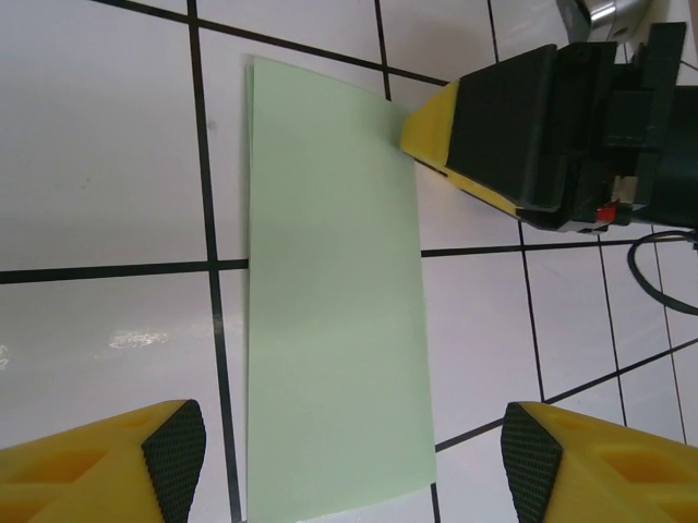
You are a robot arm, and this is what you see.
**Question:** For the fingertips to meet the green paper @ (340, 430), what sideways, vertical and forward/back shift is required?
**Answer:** 5 mm left, 78 mm down, 69 mm forward

